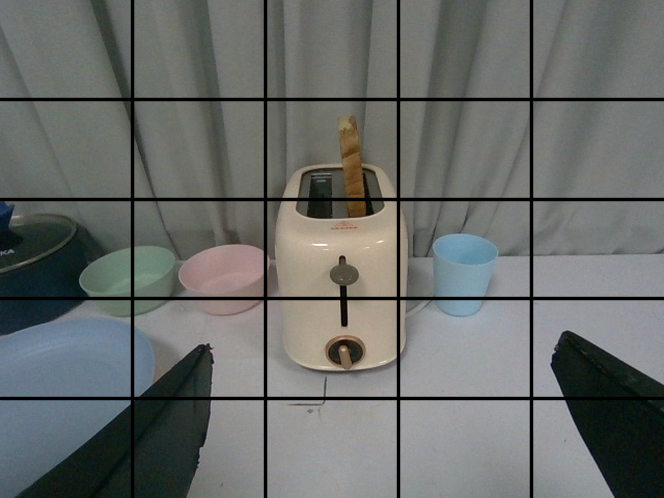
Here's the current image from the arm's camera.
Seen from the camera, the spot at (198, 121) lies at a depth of 48.8 centimeters.
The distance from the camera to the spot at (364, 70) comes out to 47.2 centimeters.
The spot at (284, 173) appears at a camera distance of 53.7 centimeters.
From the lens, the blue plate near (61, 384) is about 41.8 centimeters away.
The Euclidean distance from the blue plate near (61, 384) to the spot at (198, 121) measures 32.1 centimeters.
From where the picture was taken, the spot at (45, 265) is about 48.4 centimeters away.
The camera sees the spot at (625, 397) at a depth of 7.4 centimeters.
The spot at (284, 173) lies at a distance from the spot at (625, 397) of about 49.5 centimeters.
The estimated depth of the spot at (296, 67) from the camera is 44.9 centimeters.
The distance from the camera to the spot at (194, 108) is 47.8 centimeters.
